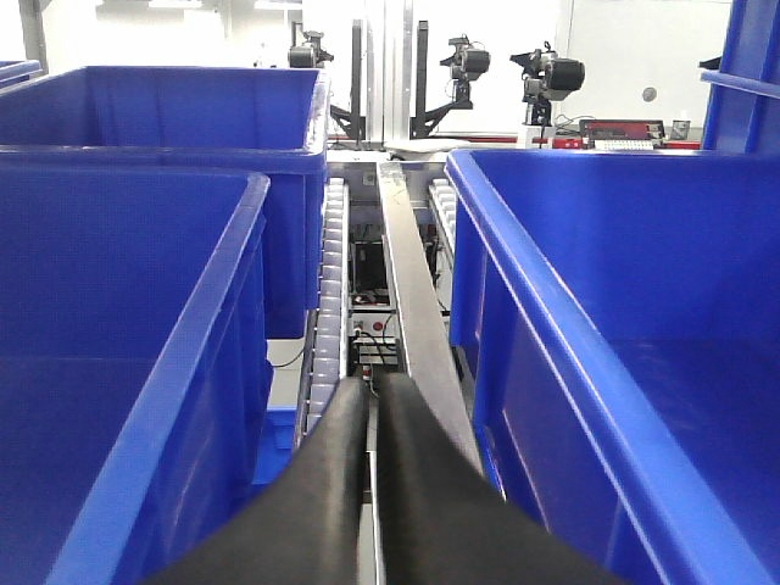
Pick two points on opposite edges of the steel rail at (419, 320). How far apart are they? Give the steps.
Physical size: about 3.9 cm
Opposite edges: (400, 325), (441, 315)
Size in the image = sqrt((441 - 400)^2 + (325 - 315)^2) = 42 px
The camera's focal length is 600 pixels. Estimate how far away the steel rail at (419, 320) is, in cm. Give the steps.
Depth = focal length * physical size / size in the image = 600 * 3.9 / 42 = 55.7 cm
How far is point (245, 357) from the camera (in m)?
0.375
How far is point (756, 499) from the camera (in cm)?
36.3
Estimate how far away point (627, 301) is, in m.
0.511
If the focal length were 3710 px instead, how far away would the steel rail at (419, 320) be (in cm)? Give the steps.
Depth = focal length * physical size / size in the image = 3710 * 3.9 / 42 = 344.5 cm
